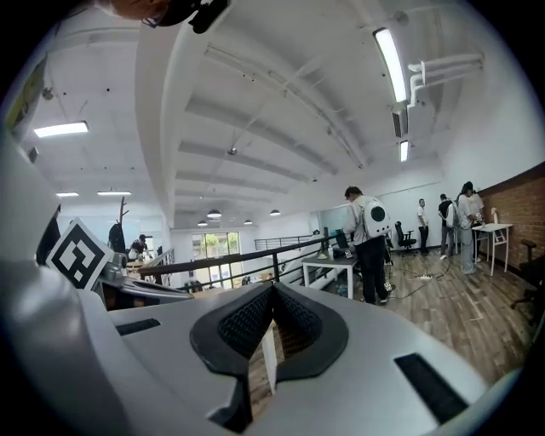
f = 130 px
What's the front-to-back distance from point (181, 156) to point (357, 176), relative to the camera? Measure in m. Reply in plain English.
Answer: by 1.51 m
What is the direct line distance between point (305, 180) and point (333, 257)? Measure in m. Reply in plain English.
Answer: My estimate is 4.05 m.
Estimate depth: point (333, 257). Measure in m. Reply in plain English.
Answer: Depth: 1.63 m.
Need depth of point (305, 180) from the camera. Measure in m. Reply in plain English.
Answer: Somewhere near 5.08 m.
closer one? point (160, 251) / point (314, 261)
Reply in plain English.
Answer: The closer one is point (314, 261).
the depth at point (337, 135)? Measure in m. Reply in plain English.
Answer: 2.48 m from the camera.
